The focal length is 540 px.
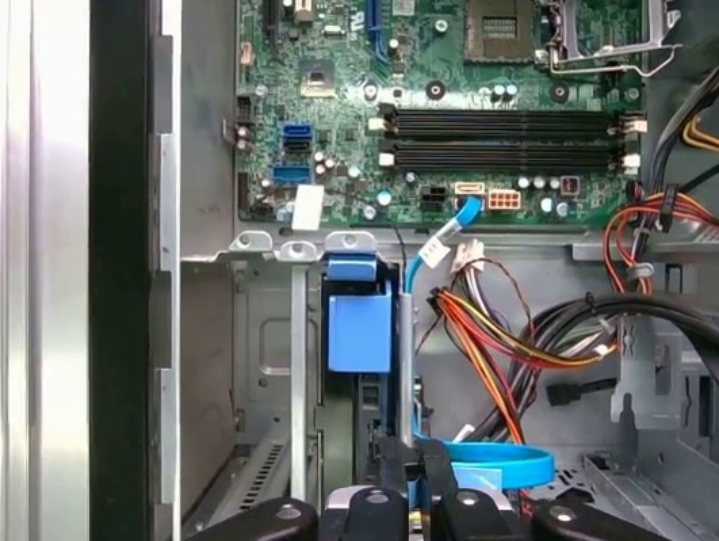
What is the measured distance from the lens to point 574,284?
0.334 metres

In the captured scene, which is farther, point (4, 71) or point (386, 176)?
point (4, 71)

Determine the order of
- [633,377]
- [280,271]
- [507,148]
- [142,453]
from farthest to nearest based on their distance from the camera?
[280,271]
[507,148]
[633,377]
[142,453]

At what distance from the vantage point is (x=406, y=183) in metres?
0.322

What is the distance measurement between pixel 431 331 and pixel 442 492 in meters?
0.218

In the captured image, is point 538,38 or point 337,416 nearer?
point 337,416

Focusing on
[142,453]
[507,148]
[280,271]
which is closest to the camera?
[142,453]

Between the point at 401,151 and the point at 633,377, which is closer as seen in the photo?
the point at 633,377

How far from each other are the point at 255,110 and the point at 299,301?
0.576 ft

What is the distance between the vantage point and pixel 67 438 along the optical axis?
14.08 inches

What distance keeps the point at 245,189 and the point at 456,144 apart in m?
0.129

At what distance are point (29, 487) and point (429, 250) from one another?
0.307m

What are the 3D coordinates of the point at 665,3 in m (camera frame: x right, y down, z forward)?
(0.173, -0.150, 0.289)

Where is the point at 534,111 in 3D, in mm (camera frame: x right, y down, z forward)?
(105, -95, 315)

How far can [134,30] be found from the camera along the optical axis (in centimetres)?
16.8

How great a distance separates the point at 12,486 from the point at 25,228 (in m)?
0.169

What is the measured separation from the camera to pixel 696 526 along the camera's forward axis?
0.855 feet

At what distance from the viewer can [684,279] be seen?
32.3 centimetres

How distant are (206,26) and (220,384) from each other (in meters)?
0.193

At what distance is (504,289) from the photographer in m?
0.334

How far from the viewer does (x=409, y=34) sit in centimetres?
32.2

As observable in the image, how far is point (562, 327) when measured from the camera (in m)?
0.290

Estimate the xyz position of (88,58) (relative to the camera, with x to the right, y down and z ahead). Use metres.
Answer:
(-0.086, -0.067, 0.169)
